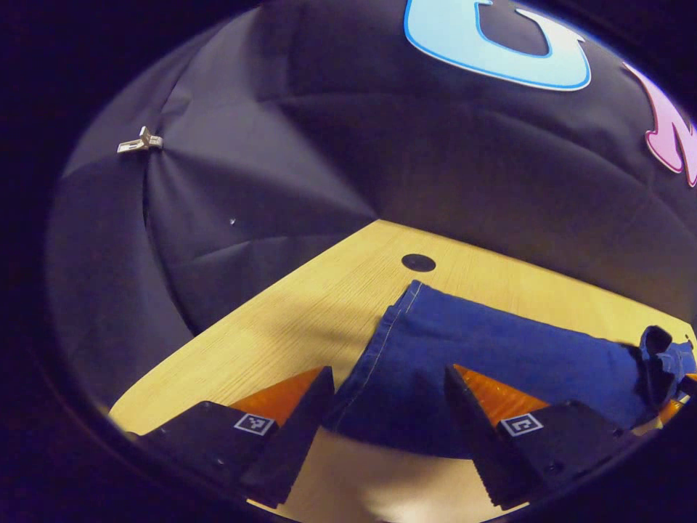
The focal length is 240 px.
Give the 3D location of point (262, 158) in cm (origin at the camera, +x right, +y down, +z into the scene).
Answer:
(-17.0, -21.5, 37.9)

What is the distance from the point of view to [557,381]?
0.422 feet

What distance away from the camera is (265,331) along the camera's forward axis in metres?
0.22

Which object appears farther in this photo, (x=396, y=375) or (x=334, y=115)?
(x=334, y=115)

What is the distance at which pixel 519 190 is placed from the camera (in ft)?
0.87

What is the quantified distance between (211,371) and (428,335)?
216 mm

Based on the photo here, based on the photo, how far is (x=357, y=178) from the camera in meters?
0.41

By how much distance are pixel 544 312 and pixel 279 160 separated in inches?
20.55

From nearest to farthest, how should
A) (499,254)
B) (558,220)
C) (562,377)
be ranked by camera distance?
(562,377), (558,220), (499,254)

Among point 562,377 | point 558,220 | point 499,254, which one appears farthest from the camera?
point 499,254

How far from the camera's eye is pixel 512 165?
0.25m

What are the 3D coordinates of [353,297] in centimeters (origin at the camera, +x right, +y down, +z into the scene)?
(0.5, 4.7, 26.7)

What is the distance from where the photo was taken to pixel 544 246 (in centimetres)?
29.3

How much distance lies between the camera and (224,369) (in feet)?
0.56

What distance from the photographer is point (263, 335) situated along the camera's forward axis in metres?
0.21

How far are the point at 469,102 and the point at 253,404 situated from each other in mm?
412

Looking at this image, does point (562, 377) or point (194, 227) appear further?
point (194, 227)

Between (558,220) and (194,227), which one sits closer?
(558,220)

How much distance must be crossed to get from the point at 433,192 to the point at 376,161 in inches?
4.64

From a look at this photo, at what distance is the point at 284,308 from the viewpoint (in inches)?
9.82

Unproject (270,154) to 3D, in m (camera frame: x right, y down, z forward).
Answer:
(-0.157, -0.226, 0.382)

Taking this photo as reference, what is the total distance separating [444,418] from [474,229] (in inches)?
13.58

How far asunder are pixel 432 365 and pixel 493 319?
0.339 ft
